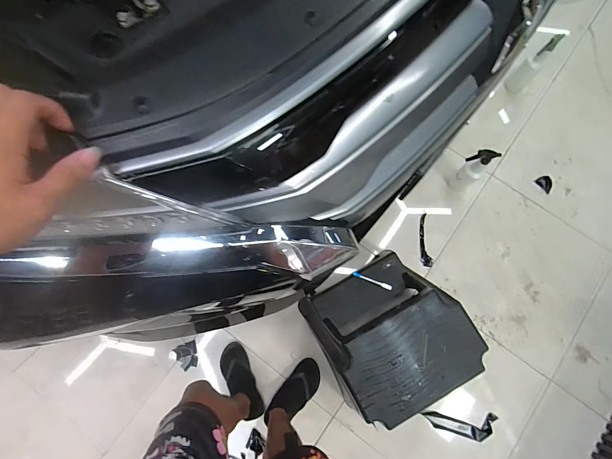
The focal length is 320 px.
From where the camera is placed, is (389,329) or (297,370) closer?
(389,329)

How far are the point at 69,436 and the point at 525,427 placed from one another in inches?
68.31

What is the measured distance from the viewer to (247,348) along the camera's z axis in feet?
4.060

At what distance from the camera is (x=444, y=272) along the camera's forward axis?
1.322 metres

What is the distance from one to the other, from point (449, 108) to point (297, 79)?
273 millimetres

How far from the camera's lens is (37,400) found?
126.5 centimetres

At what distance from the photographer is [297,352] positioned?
1257 millimetres

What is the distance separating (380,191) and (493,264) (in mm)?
1097

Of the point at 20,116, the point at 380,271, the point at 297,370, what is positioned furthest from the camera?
the point at 297,370

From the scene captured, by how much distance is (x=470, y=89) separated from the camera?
1.651 feet

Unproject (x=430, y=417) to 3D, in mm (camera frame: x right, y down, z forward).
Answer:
(457, 689, 1186)

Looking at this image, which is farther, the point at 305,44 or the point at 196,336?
the point at 196,336

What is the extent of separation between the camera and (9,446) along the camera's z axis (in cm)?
123.3

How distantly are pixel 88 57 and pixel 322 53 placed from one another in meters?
0.239

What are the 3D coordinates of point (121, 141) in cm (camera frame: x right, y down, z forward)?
(-17.8, -8.5, 31.2)

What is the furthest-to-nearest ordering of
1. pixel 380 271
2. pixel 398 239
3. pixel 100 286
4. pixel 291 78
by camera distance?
pixel 398 239 > pixel 380 271 > pixel 100 286 > pixel 291 78

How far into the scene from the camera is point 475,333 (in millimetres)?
892

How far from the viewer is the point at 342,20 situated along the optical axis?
360mm

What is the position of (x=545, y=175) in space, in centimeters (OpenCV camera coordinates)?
(107.5, -24.2, 145.4)

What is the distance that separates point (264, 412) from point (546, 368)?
110.0 centimetres

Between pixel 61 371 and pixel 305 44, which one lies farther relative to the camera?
pixel 61 371

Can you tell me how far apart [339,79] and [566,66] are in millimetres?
1760

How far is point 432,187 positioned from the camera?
1390 millimetres
